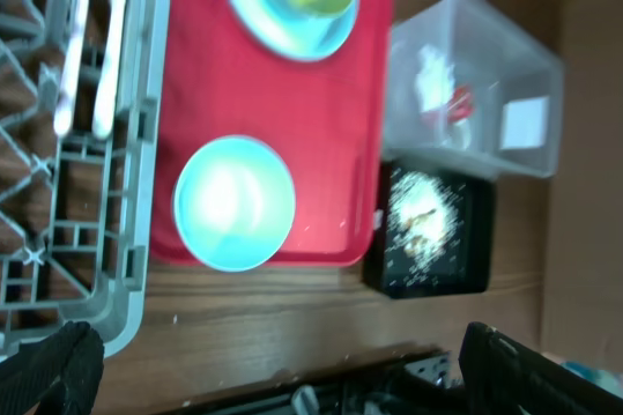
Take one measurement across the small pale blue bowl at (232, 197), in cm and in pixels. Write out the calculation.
True size: about 12.1 cm
Opposite edges: (234, 135), (234, 271)
Size in the image = 271 - 135 = 136 px
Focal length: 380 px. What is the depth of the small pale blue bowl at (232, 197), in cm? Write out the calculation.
Distance = focal length * true size / size in the image = 380 * 12.1 / 136 = 33.8 cm
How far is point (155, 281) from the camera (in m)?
0.341
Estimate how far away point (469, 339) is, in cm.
9.2
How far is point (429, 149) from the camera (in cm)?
45.1
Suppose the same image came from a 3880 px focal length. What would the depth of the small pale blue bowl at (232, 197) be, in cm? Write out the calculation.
Distance = focal length * true size / size in the image = 3880 * 12.1 / 136 = 345.2 cm
